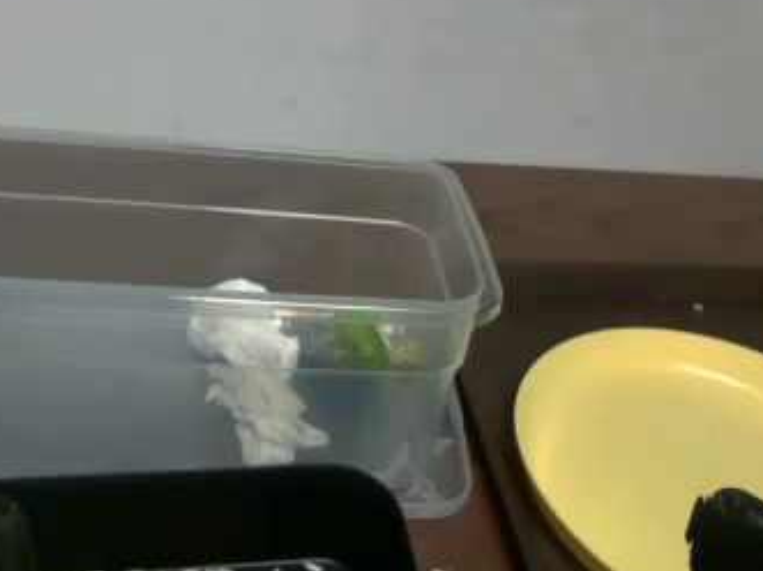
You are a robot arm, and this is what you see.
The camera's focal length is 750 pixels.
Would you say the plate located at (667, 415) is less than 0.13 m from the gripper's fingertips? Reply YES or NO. NO
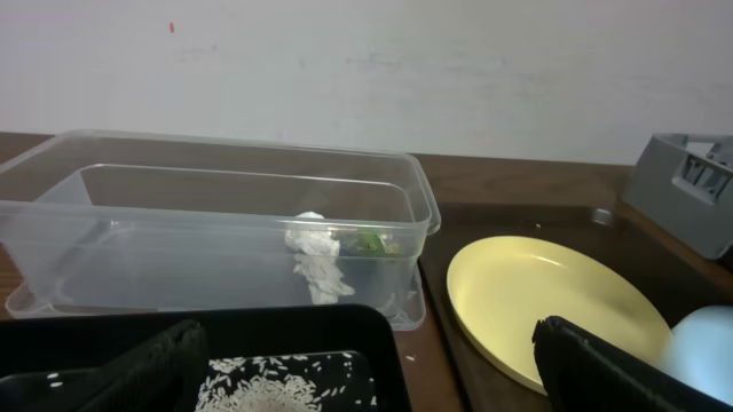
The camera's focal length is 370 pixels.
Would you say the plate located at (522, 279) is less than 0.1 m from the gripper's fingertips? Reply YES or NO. NO
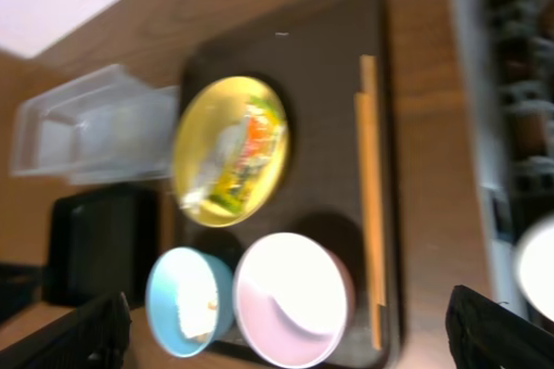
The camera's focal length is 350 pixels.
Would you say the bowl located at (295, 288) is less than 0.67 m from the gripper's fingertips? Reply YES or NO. YES
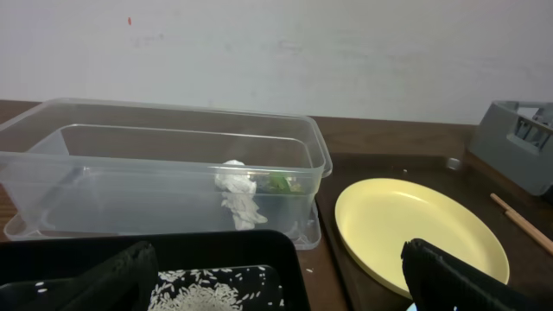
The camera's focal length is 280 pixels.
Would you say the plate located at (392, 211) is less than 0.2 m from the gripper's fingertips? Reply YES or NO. NO
